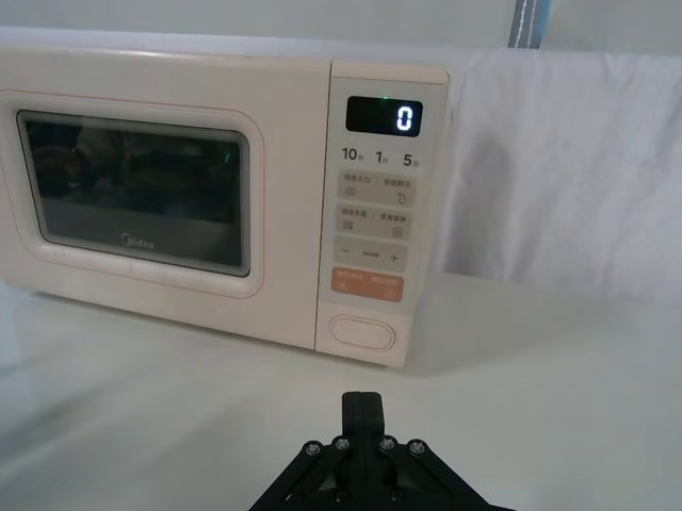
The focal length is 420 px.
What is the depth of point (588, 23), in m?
0.607
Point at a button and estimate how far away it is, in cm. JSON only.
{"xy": [363, 332], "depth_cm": 36.2}
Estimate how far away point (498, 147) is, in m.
0.610
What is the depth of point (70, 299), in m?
0.451
